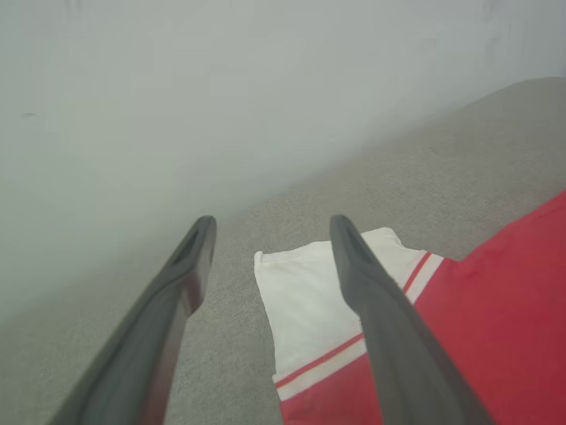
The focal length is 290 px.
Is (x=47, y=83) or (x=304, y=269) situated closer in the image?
(x=304, y=269)

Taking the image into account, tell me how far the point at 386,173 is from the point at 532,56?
2.057ft

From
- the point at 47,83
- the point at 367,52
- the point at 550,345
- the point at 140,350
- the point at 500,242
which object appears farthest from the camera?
the point at 367,52

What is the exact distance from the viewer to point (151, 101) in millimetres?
381

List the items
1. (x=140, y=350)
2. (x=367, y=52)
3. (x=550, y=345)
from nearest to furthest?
(x=140, y=350) < (x=550, y=345) < (x=367, y=52)

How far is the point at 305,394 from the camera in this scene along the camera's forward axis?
198mm

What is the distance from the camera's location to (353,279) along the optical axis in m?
0.08

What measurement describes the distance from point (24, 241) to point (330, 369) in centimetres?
46.3

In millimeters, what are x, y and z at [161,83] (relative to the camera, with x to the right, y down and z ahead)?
(-161, -171, 375)

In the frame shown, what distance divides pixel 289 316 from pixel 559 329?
7.62 inches

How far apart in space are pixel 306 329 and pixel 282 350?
24mm

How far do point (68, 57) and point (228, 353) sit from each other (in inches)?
14.46

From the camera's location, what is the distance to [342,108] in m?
0.51

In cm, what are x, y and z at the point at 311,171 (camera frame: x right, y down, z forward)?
(5.6, -8.0, 55.8)

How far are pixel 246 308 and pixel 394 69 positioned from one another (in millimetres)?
488

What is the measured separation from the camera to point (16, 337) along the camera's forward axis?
29.7 cm

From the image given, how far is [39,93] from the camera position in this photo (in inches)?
12.90

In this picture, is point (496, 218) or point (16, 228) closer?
point (496, 218)

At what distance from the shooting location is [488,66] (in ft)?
1.99

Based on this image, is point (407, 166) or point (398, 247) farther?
point (407, 166)

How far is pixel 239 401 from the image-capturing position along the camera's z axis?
205 millimetres

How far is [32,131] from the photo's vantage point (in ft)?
1.14

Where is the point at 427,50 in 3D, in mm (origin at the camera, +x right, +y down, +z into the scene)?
(269, -303, 520)
